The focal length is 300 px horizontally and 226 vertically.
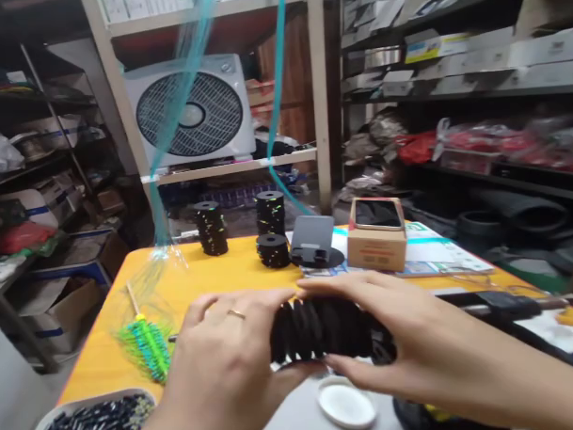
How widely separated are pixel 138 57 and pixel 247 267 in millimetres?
717

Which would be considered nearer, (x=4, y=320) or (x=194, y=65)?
(x=194, y=65)

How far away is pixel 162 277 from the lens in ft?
1.883

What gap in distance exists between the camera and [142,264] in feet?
2.041

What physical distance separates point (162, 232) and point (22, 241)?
2.410ft

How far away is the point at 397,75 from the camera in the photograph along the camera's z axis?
160.0 cm

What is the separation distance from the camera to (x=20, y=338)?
0.826 m

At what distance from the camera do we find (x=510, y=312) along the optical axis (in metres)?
0.298

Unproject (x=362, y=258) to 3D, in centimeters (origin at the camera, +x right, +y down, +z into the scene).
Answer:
(12.1, 9.9, 61.2)

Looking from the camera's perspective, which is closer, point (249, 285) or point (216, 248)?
point (249, 285)

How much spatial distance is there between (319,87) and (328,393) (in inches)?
27.40

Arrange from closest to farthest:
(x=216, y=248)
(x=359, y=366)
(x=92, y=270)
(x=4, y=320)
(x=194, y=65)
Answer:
1. (x=359, y=366)
2. (x=194, y=65)
3. (x=216, y=248)
4. (x=4, y=320)
5. (x=92, y=270)

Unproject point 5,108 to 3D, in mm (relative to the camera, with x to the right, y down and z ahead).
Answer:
(-1826, -949, 1475)

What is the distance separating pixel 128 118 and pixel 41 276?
44.51 inches

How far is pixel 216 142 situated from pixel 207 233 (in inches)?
12.95

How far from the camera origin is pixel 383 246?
579 mm

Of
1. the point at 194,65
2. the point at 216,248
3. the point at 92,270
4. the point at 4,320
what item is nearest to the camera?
the point at 194,65

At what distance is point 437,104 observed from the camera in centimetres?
154.1

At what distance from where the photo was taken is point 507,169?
1.443 meters

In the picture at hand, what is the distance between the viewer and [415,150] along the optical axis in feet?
5.501

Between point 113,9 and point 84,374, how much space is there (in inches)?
33.11

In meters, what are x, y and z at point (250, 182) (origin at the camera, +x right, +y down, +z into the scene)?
(-0.121, -0.148, 1.042)
